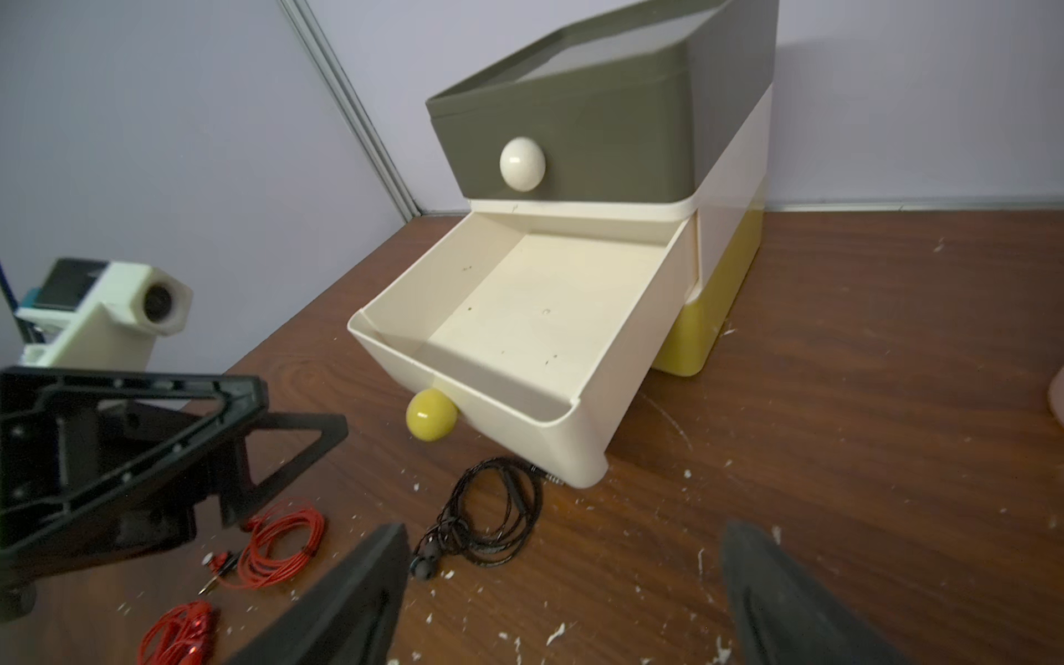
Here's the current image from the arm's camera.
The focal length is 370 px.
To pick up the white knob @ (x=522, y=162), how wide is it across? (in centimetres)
2.8

